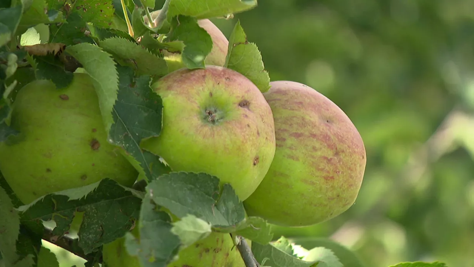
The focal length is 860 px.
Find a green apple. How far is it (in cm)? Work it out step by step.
Location: (309, 159)
Endpoints: (303, 224), (313, 89)
Apparent size = sqrt((313 - 303)**2 + (224 - 89)**2) = 135 px
Actual size ~ 7.7 cm
Depth = focal length * actual size / apparent size = 860 * 7.7 / 135 = 49.1 cm
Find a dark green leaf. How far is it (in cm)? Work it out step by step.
Location: (95, 207)
Endpoints: (21, 213), (139, 210)
Apparent size = sqrt((139 - 21)**2 + (213 - 210)**2) = 118 px
Actual size ~ 6.1 cm
Depth = focal length * actual size / apparent size = 860 * 6.1 / 118 = 44.5 cm
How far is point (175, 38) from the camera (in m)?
0.457
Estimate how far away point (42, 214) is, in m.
0.445
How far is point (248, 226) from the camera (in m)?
0.426
